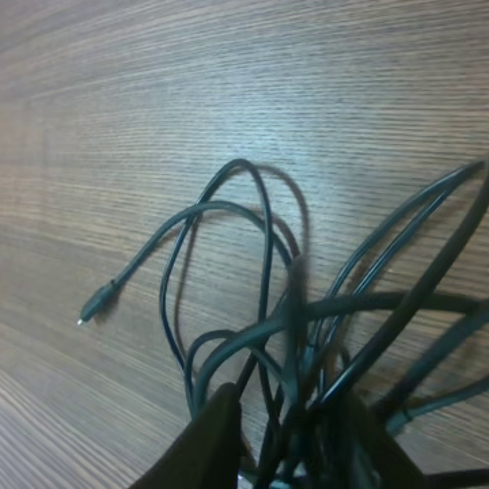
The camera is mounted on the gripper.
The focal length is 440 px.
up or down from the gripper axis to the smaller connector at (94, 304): down
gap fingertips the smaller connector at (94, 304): 0.223 m
